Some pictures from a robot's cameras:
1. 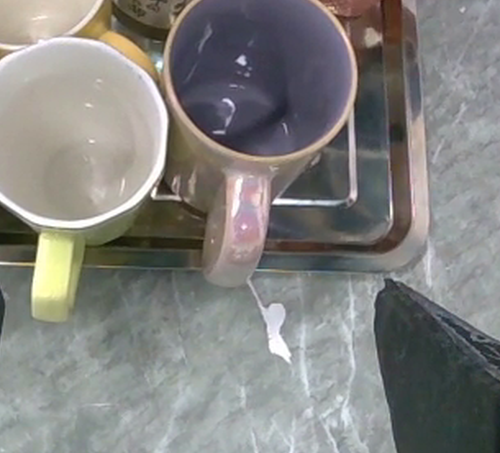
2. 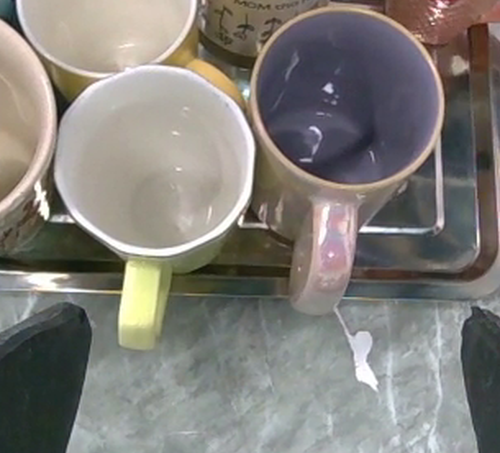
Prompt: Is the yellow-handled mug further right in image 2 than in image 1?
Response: Yes.

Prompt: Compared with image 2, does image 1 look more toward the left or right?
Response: Right.

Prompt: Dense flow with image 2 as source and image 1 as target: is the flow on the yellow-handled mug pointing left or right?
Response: Left.

